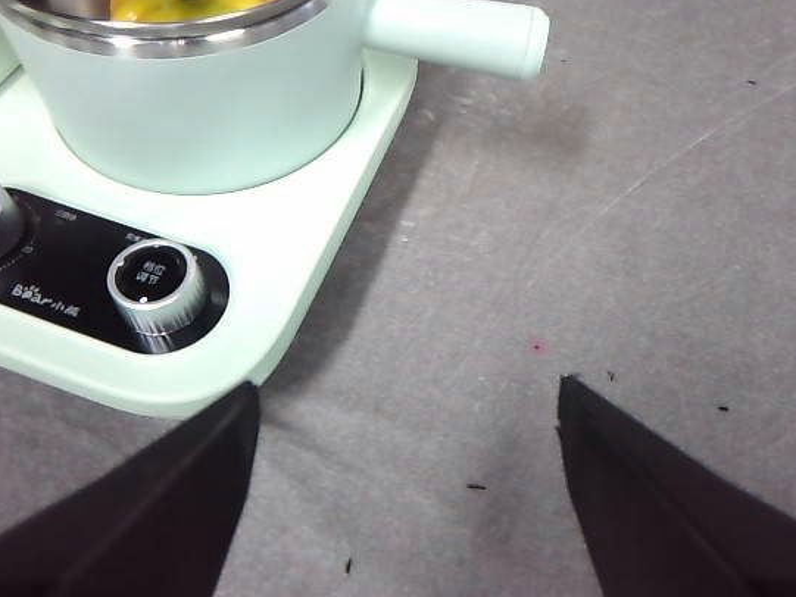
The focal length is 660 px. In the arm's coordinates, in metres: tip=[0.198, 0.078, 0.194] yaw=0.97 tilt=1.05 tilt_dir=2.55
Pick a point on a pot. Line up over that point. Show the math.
Pot: pixel (217, 103)
Spot straight below the gripper: below the picture
Offset right in the picture ≈ -0.076 m
Offset up in the picture ≈ 0.152 m
Picture right, in the arm's axes = (cos(yaw), sin(yaw)) = (cos(0.97), sin(0.97)) = (0.565, 0.825)
Picture up, in the arm's axes = (-sin(yaw), cos(yaw)) = (-0.825, 0.565)
Move = offset right * picture right + offset up * picture up = -0.076 * (0.565, 0.825) + 0.152 * (-0.825, 0.565) = (-0.168, 0.023) m
Goal = tip + move = (0.198, 0.078) + (-0.168, 0.023) = (0.030, 0.101) m
Distance to move = sqrt((-0.168)^2 + 0.023^2) = 0.170 m
Lined up already (within 0.02 m)? 0.170 >= 0.02, so no
